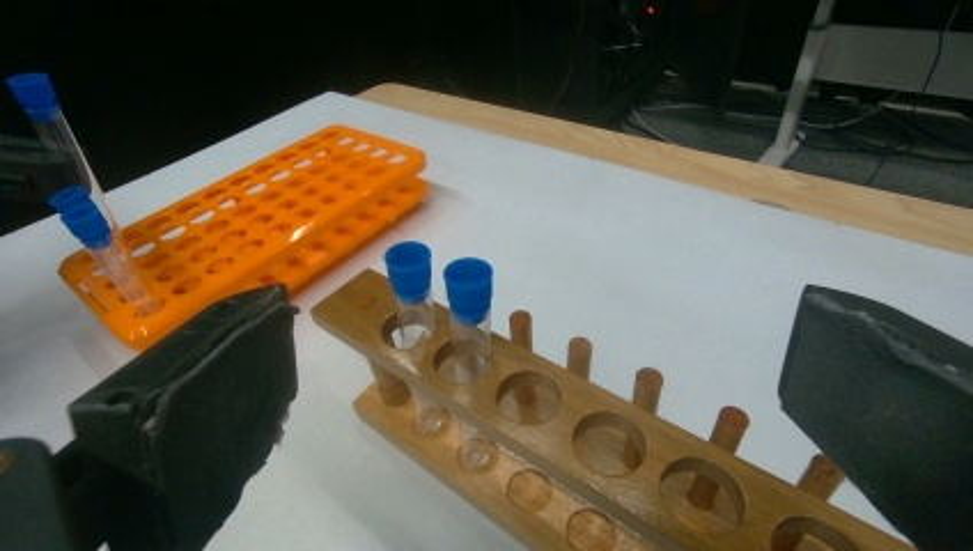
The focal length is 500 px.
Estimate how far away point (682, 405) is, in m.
0.261
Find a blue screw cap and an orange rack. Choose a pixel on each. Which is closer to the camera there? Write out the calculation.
Blue screw cap: pixel (30, 86), depth: about 22.3 cm
Orange rack: pixel (265, 228), depth: about 34.2 cm
Compare the depths: 22.3 < 34.2
Answer: blue screw cap
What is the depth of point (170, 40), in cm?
105.2
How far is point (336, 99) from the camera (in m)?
0.645
